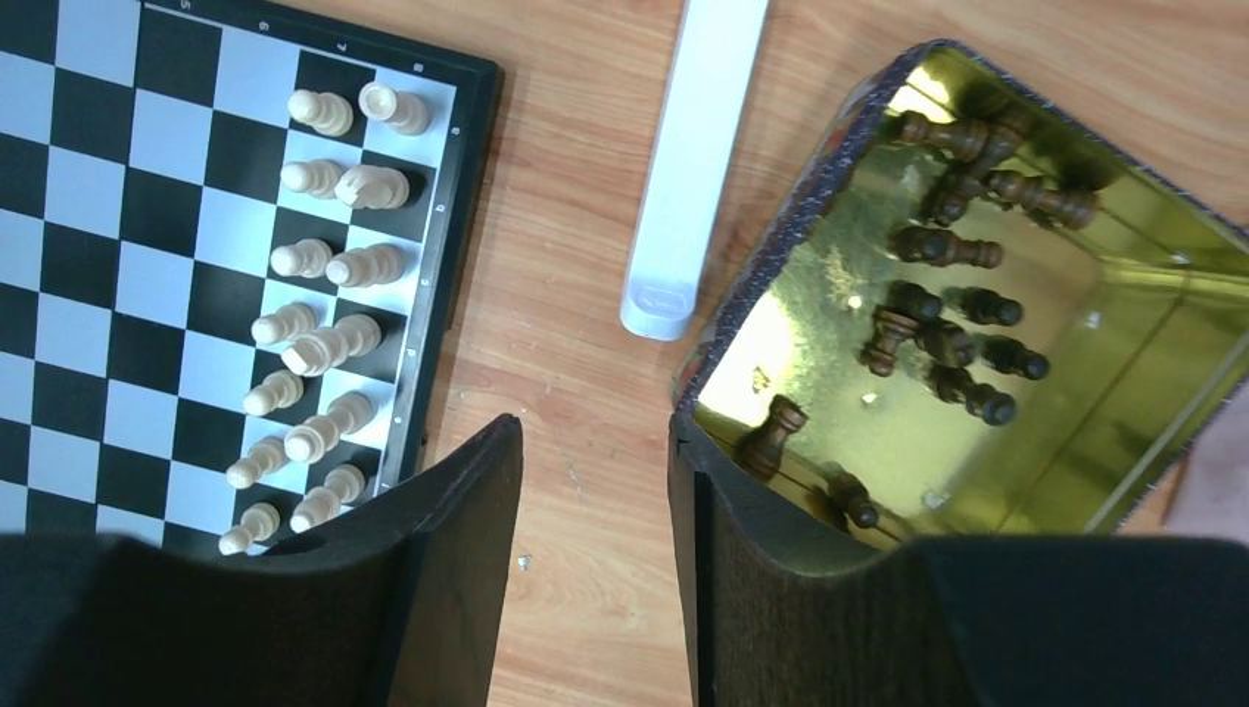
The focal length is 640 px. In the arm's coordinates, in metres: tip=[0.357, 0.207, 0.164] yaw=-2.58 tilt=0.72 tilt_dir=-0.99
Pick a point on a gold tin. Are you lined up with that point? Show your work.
Gold tin: at (1130, 286)
Going straight down, the gripper lands at: (613, 347)
Error right in the image: about 0.226 m
Error up in the image: about 0.028 m
Image right, in the arm's axes = (cos(yaw), sin(yaw)) = (cos(-2.58), sin(-2.58)) = (-0.846, -0.533)
Image up, in the arm's axes = (-sin(yaw), cos(yaw)) = (0.533, -0.846)
Move = error right * image right + error up * image up = 0.226 * (-0.846, -0.533) + 0.028 * (0.533, -0.846) = (-0.176, -0.144) m
New position = tip + move = (0.357, 0.207) + (-0.176, -0.144) = (0.181, 0.063) m
Distance to move = sqrt((-0.176)^2 + (-0.144)^2) = 0.227 m
Lined up (within 0.02 m)? 0.227 >= 0.02, so no
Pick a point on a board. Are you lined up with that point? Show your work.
Board: at (149, 133)
Going straight down, the gripper lands at: (613, 347)
Error right in the image: about -0.191 m
Error up in the image: about 0.092 m
Image right, in the arm's axes = (cos(yaw), sin(yaw)) = (cos(-2.58), sin(-2.58)) = (-0.846, -0.533)
Image up, in the arm's axes = (-sin(yaw), cos(yaw)) = (0.533, -0.846)
Move = error right * image right + error up * image up = -0.191 * (-0.846, -0.533) + 0.092 * (0.533, -0.846) = (0.211, 0.024) m
New position = tip + move = (0.357, 0.207) + (0.211, 0.024) = (0.568, 0.231) m
Distance to move = sqrt(0.211^2 + 0.024^2) = 0.212 m
Lined up (within 0.02 m)? 0.212 >= 0.02, so no
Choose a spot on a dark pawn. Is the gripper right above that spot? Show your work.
Dark pawn: at (990, 405)
Going straight down, the gripper lands at: (613, 347)
Error right in the image: about 0.144 m
Error up in the image: about -0.015 m
Image right, in the arm's axes = (cos(yaw), sin(yaw)) = (cos(-2.58), sin(-2.58)) = (-0.846, -0.533)
Image up, in the arm's axes = (-sin(yaw), cos(yaw)) = (0.533, -0.846)
Move = error right * image right + error up * image up = 0.144 * (-0.846, -0.533) + (-0.015) * (0.533, -0.846) = (-0.130, -0.064) m
New position = tip + move = (0.357, 0.207) + (-0.130, -0.064) = (0.227, 0.143) m
Distance to move = sqrt((-0.130)^2 + (-0.064)^2) = 0.145 m
Lined up (within 0.02 m)? 0.145 >= 0.02, so no
